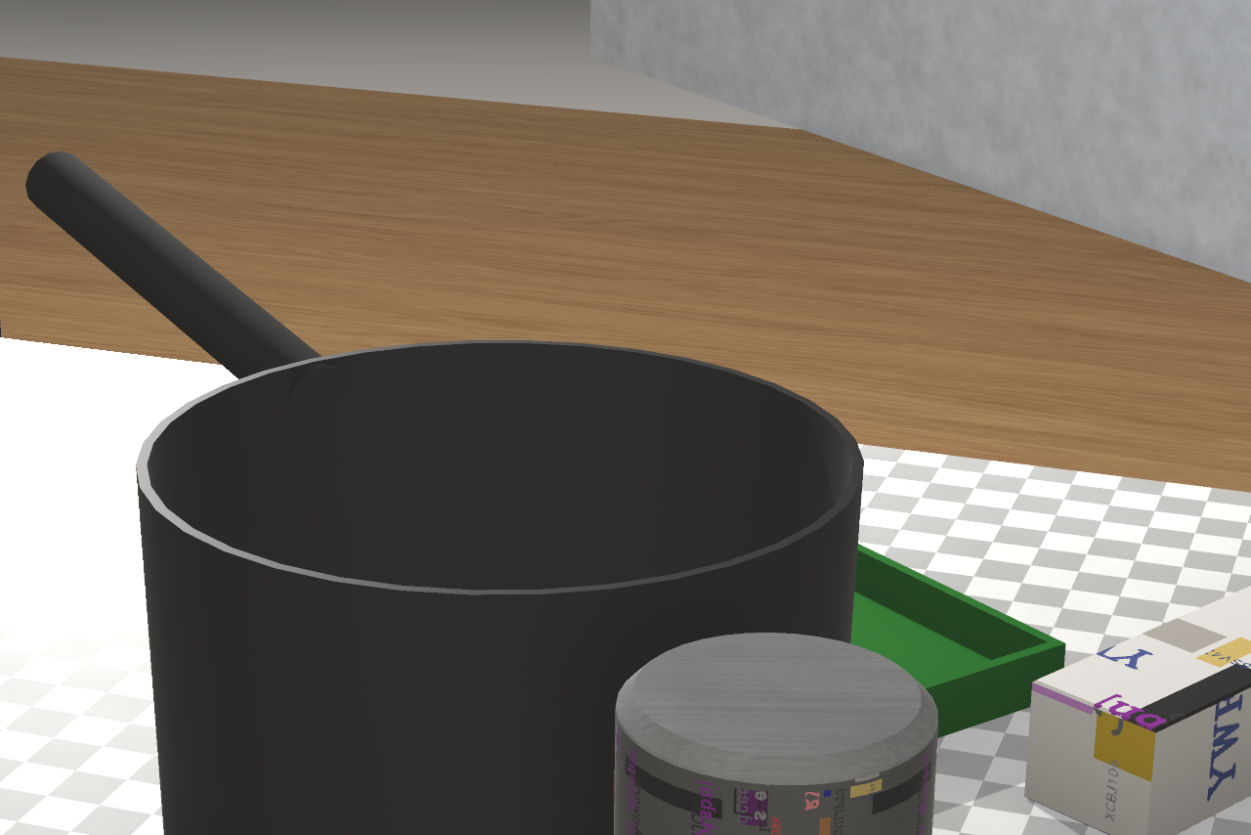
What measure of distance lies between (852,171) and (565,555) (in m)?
4.468

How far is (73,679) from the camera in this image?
2.938 feet

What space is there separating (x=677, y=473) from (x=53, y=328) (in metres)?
3.577

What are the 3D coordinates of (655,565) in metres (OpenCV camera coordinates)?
(0.009, 0.046, 0.871)

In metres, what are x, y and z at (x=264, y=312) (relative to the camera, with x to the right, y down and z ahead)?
(-0.113, -0.033, 0.869)

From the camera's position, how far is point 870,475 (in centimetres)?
108.0

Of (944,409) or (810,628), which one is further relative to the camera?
(944,409)

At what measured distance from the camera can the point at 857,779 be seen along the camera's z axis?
23.92 inches

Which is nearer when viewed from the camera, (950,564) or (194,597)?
(194,597)

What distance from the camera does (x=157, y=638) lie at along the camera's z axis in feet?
2.447

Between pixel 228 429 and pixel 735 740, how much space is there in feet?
0.850

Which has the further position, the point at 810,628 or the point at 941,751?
the point at 941,751

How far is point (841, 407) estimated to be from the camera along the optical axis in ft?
13.182

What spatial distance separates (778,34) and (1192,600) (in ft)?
15.500

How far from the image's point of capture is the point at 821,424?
801 mm

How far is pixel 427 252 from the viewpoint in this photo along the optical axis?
4736 mm

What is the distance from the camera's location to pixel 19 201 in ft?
16.423

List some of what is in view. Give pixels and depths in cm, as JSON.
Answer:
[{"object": "pot", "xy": [444, 506], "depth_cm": 87.4}]
